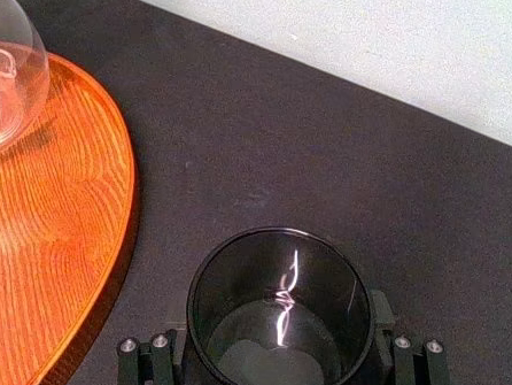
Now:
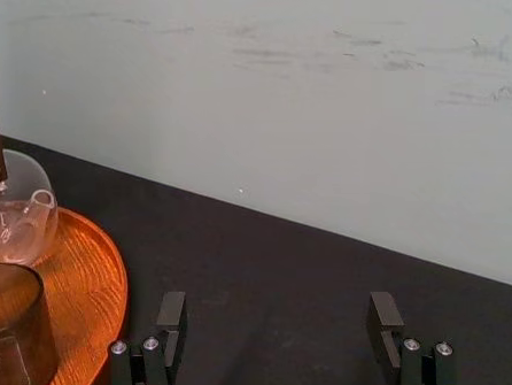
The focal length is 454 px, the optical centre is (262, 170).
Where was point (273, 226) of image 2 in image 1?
[334, 93]
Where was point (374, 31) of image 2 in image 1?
out of view
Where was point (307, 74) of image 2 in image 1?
out of view
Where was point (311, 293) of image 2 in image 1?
[380, 200]
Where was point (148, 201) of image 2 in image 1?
[172, 46]
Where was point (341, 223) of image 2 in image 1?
[429, 96]
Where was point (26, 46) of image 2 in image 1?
out of view
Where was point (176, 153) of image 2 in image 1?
out of view
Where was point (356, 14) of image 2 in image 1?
out of view
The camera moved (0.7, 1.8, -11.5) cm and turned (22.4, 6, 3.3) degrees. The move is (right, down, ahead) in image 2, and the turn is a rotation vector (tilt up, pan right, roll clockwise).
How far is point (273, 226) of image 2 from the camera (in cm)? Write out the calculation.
Same point in image 1: (334, 93)
Lens distortion: small
Without the rotation = (334, 93) rotated by (-22.4, -6, -3.3) degrees = (286, 270)
Disparity in y = 270 − 226 = 44 px
Pixels from centre = 270 − 170 = 100 px
Depth = (focal length × move down − pixels from centre × move ahead) ÷ disparity = (454 × 1.8 − 100 × (-11.5)) ÷ 44 = (817.2 − (-1150)) ÷ 44 = 1967.2 ÷ 44 = 44.7 cm
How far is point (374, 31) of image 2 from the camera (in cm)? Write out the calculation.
Same point in image 1: out of view, so can't triangulate
Depth ≈ 36.1 cm
